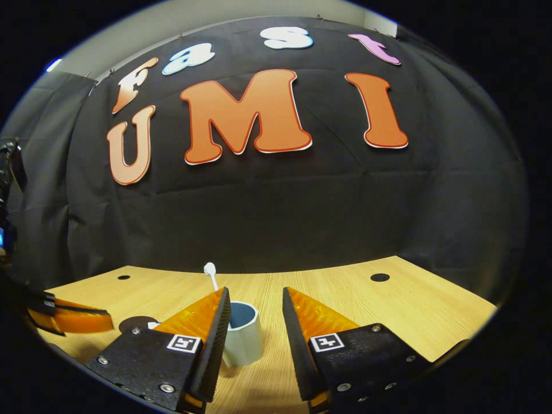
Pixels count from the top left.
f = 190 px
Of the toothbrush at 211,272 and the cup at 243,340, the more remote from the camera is the toothbrush.
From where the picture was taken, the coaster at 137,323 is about 21.2 cm away.
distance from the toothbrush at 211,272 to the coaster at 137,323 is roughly 24.7 cm
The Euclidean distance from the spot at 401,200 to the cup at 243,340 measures 54.0 cm.
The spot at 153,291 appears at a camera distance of 37.9 cm.
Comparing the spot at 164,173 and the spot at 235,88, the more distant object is the spot at 164,173.
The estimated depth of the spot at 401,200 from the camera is 45.3 cm.
